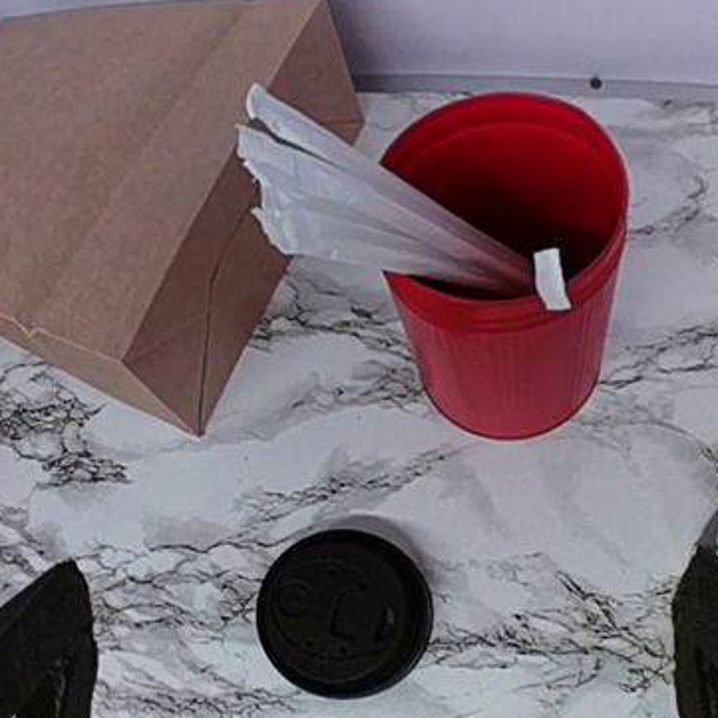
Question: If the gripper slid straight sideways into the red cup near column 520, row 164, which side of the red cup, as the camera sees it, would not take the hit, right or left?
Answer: right

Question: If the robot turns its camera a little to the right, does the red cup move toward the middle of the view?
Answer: yes

